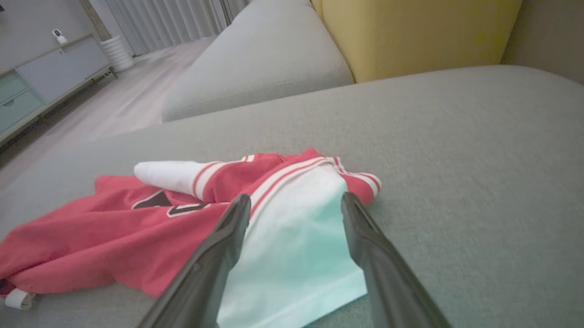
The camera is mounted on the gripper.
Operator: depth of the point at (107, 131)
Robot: 59.0 inches
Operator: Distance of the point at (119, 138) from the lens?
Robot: 17.9 inches
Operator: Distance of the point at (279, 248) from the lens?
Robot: 6.7 inches
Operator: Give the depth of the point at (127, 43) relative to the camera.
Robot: 131.0 inches
